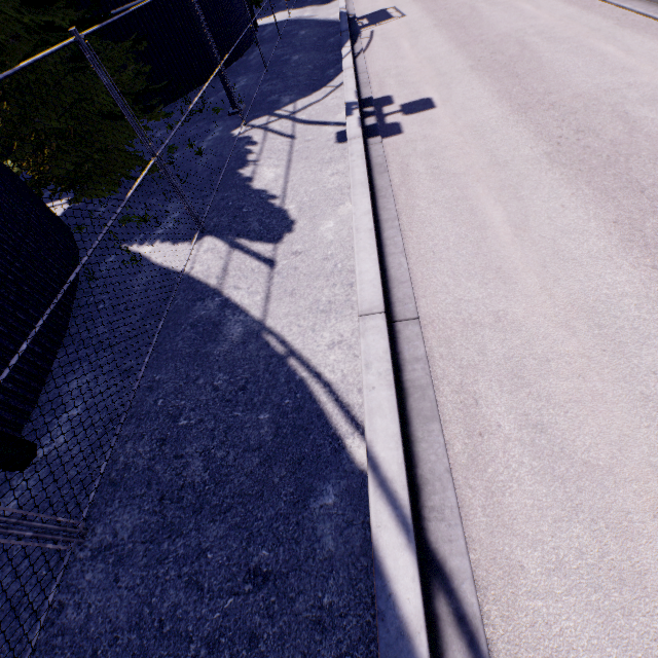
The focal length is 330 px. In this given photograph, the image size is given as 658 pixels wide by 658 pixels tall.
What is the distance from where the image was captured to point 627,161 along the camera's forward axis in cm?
496

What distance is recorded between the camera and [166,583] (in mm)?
2992

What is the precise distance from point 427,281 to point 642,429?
265cm

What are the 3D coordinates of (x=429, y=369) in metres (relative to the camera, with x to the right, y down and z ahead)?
(1.11, 0.45, 3.66)

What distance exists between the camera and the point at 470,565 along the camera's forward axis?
2566 mm

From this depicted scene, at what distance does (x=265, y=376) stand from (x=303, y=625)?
2599 millimetres

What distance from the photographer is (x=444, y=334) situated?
3947mm

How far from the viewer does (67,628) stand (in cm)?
295

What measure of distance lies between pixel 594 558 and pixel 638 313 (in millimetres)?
2533

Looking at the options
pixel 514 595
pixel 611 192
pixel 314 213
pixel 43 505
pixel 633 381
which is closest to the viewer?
pixel 514 595

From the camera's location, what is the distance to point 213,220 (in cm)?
684

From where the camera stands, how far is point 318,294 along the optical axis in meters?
5.19

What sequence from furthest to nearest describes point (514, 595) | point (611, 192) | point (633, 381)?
point (611, 192) → point (633, 381) → point (514, 595)

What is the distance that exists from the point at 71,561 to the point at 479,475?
4.08 m

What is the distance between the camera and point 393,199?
5.76 meters

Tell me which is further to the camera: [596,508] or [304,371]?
[304,371]

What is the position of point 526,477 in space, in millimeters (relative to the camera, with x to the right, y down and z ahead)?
(1728, 1297, 2873)

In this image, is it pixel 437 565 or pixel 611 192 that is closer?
pixel 437 565

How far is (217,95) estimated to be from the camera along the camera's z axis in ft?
42.2

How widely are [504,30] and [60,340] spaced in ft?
45.3

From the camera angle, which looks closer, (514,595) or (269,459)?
(514,595)

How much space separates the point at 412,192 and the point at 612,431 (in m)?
4.57

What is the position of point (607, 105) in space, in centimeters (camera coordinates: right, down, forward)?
(508, -408, 600)
